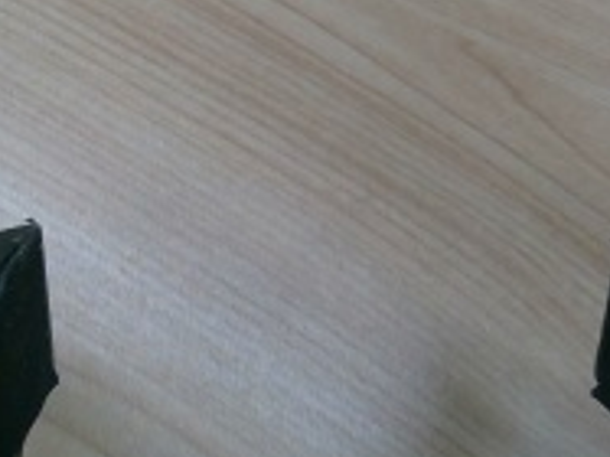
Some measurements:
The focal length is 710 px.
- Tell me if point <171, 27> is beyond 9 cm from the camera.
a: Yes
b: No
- a: Yes
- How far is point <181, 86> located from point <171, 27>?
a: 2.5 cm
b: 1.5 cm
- b: 1.5 cm
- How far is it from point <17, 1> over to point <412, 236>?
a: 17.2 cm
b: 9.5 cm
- b: 9.5 cm
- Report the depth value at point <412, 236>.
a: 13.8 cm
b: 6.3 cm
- a: 13.8 cm
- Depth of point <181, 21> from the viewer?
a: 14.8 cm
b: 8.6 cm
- a: 14.8 cm
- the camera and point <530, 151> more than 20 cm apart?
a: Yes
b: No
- b: No
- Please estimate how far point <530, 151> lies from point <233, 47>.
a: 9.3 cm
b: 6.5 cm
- b: 6.5 cm
